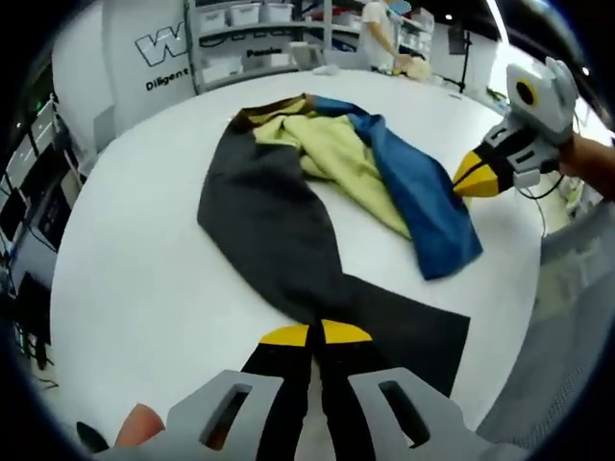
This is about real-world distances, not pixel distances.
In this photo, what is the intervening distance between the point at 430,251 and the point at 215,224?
18.7 cm

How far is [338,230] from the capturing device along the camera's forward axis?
17.2cm

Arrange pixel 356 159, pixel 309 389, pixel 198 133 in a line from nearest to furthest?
pixel 309 389 < pixel 356 159 < pixel 198 133

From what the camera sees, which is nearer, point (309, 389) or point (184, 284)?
point (309, 389)

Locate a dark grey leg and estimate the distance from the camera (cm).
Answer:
(279, 241), 15.9 cm

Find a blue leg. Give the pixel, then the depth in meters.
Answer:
[423,196], 0.161 meters

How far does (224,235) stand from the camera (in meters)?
0.164

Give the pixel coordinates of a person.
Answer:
[380, 29]

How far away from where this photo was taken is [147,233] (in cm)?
17.3

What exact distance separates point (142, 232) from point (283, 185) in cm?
17.3

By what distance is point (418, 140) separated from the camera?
29.8 centimetres

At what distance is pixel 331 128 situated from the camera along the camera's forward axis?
0.838 feet

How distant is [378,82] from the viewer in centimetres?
71.6

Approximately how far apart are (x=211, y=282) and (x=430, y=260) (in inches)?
6.78

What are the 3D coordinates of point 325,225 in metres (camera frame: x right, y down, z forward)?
(0.011, -0.004, 0.169)

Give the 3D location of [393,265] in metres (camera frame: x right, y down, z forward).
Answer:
(0.064, 0.028, 0.150)

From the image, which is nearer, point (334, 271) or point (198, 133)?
point (334, 271)

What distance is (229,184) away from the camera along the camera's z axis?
0.206 m

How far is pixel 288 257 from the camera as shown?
0.149 m

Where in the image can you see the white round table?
(134, 288)

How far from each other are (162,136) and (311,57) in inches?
81.60
